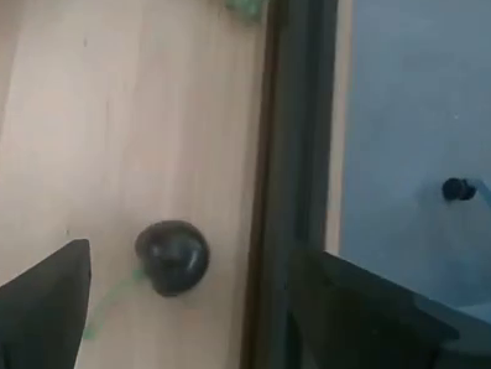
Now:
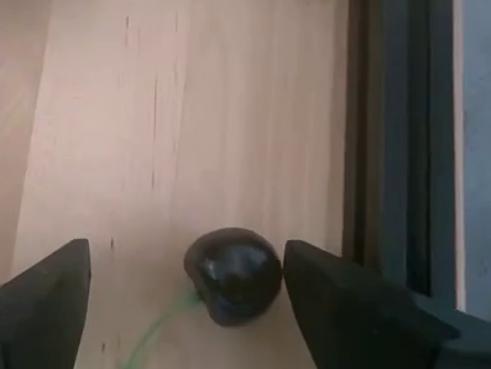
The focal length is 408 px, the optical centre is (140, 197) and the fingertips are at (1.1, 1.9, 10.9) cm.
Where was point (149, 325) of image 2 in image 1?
[103, 295]
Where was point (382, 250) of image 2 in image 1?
[278, 239]
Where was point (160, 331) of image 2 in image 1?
[110, 300]
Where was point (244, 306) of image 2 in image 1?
[180, 281]
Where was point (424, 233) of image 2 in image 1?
[309, 226]
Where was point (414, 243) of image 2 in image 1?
[301, 234]
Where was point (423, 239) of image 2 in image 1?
[305, 229]
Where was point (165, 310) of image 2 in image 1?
[116, 284]
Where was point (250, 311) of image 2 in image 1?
[185, 285]
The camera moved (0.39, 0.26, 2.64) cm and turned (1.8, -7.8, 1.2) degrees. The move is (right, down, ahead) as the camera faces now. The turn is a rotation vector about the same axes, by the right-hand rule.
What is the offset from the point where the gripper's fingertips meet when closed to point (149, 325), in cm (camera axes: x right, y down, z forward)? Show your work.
Same point in image 1: (103, 295)
Lens distortion: small
Without the rotation = (103, 295) rotated by (-1.8, 7.8, -1.2) degrees = (161, 309)
Parallax in y = 309 - 325 = -16 px
Pixels from centre = 309 - 197 = 112 px
Depth = (focal length * move down - pixels from centre * move ahead) / parallax = (408 * 0.26 - 112 * 2.64) / (-16) = (106.08 - 295.68) / (-16) = -189.6 / (-16) = 11.8 cm
Right of the camera = (x - centre x) * depth / focal length = (149 - 140) * 11.8 / 408 = 0.3 cm
Down from the camera = (y - centre y) * depth / focal length = (325 - 197) * 11.8 / 408 = 3.7 cm
From the fingertips = (right, down, depth) - fingertips = (0.3, 3.7, 11.8) - (1.1, 1.9, 10.9) = (-0.8, 1.8, 0.9) cm
If I closed now, would that point be between the fingertips? no
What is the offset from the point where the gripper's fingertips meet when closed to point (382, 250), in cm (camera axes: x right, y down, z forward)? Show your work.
Same point in image 1: (278, 239)
Lens distortion: small
Without the rotation = (278, 239) rotated by (-1.8, 7.8, -1.2) degrees = (345, 251)
Parallax in x = 345 - 382 = -37 px
Pixels from centre = 345 - 140 = 205 px
Depth = (focal length * move right - pixels from centre * move ahead) / parallax = (408 * 0.39 - 205 * 2.64) / (-37) = (159.12 - 541.2) / (-37) = -382.08 / (-37) = 10.3 cm
Right of the camera = (x - centre x) * depth / focal length = (382 - 140) * 10.3 / 408 = 6.1 cm
Down from the camera = (y - centre y) * depth / focal length = (250 - 197) * 10.3 / 408 = 1.3 cm
From the fingertips = (right, down, depth) - fingertips = (6.1, 1.3, 10.3) - (1.1, 1.9, 10.9) = (5.0, -0.6, -0.6) cm
If I closed now, would that point be between the fingertips? no
